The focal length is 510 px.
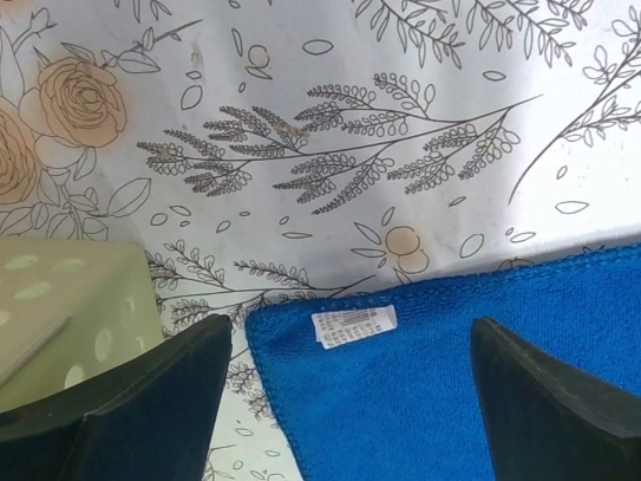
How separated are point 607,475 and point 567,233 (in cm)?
9.6

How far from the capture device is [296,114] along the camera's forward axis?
0.15m

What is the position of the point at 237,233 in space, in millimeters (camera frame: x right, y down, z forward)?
(-26, -2, 166)

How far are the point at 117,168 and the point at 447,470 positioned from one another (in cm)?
16.5

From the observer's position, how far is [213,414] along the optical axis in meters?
0.13

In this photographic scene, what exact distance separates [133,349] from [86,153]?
0.205 ft

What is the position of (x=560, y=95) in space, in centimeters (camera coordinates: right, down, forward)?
(6.4, -3.9, 13.1)

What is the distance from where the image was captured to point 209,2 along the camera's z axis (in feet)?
0.45

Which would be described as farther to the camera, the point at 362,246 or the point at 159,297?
the point at 159,297

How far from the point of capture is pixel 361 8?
0.429 feet

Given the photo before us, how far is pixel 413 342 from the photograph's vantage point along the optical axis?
0.17 m

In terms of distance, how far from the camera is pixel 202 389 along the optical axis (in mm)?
123

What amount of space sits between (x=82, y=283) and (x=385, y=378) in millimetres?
103

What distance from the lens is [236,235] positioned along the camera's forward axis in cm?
16.6

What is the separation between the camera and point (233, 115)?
149 mm

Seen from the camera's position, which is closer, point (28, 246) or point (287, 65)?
point (287, 65)

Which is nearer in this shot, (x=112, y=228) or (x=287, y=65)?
(x=287, y=65)

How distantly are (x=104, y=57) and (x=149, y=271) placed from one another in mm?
68

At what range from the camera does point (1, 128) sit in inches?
6.43

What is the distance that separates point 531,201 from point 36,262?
0.486 ft

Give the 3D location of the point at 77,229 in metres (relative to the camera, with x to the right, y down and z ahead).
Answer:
(-0.081, -0.003, 0.175)
